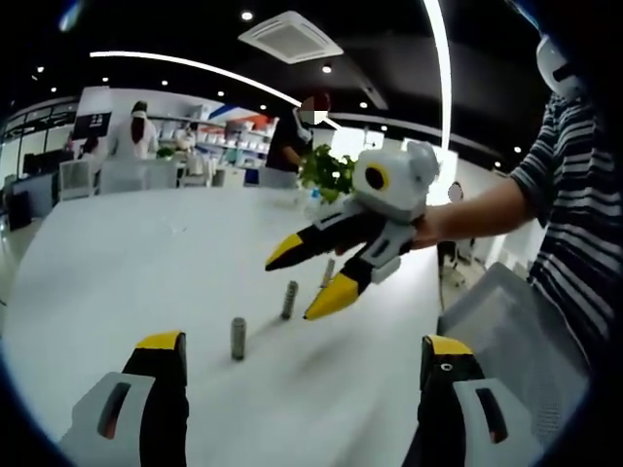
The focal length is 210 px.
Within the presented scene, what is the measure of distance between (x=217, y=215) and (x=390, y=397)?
0.66m

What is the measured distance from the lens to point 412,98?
116.09 inches

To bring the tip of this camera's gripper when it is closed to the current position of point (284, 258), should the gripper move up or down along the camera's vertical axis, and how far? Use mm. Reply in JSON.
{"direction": "up", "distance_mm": 43}

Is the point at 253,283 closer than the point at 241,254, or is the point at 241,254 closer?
the point at 253,283

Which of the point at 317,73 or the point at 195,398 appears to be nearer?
the point at 195,398

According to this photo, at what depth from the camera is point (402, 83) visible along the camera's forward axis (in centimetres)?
255.0

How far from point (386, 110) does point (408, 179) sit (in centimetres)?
508.0

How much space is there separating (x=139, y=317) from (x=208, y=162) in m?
2.74

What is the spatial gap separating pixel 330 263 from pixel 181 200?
70.0 centimetres

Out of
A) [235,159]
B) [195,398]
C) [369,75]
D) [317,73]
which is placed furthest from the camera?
[235,159]

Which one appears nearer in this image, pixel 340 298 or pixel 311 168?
pixel 340 298

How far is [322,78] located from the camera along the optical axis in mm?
3117

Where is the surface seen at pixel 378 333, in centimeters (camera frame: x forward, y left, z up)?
(27.4, -10.4, -13.7)

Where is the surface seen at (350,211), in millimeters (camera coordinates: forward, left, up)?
(227, -48, 34)

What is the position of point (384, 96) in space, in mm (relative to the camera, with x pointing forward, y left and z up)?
(3257, -1572, 2975)

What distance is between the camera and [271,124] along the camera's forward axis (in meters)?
4.74

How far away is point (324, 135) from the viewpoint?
5.36 metres

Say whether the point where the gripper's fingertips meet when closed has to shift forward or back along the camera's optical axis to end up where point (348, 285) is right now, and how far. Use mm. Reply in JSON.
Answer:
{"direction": "forward", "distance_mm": 48}

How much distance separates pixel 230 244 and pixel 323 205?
52.0 centimetres

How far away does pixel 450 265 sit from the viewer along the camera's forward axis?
9.813 ft

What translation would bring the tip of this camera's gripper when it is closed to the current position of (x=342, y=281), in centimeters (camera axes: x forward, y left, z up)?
(5.3, -2.5, 2.5)

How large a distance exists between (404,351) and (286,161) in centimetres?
138.9

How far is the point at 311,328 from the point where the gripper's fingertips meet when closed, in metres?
0.16

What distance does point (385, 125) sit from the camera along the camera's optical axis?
14.589 feet

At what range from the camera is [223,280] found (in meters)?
0.32

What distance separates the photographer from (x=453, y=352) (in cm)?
7.2

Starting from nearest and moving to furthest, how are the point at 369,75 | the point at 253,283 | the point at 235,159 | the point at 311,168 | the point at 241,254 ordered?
the point at 253,283, the point at 241,254, the point at 311,168, the point at 369,75, the point at 235,159
